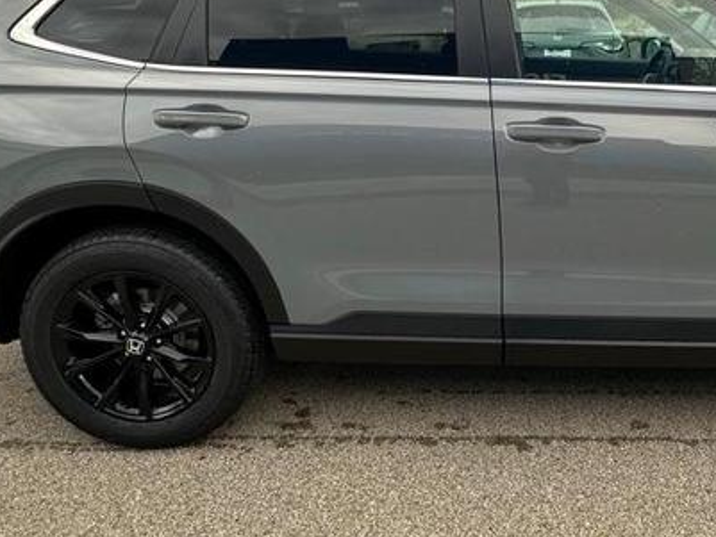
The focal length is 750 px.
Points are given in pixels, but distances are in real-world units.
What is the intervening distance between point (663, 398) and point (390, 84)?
5.27ft

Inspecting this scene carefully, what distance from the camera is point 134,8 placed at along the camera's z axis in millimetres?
2643

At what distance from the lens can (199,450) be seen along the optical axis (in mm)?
2888

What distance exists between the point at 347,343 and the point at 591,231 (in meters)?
0.92

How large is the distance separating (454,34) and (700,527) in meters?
1.71

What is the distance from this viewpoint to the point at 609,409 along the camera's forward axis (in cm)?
281

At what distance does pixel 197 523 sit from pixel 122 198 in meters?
1.03

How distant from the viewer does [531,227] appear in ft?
7.73

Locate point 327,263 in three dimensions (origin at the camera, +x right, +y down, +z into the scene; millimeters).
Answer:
(-82, -27, 2564)

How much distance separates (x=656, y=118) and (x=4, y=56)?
2153mm

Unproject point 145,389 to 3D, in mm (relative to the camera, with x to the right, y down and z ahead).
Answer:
(-698, 397, 2907)

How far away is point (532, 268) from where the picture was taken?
241 centimetres

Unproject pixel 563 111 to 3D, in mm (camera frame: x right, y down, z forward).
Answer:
(642, -490, 2240)

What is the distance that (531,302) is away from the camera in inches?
96.9

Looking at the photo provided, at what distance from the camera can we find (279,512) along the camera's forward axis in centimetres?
251

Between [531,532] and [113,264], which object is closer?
[531,532]

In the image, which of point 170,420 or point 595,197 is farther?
point 170,420

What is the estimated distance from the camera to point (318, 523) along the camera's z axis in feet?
8.03

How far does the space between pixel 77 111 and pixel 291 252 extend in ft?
2.68

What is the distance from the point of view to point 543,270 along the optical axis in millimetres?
2408

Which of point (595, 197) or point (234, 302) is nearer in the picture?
point (595, 197)
